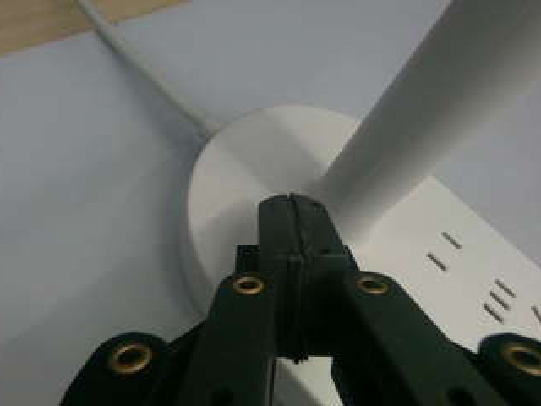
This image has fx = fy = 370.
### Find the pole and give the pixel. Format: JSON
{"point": [435, 102]}

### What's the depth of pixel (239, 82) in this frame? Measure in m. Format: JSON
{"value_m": 0.192}

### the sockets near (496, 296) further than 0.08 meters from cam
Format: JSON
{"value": true}

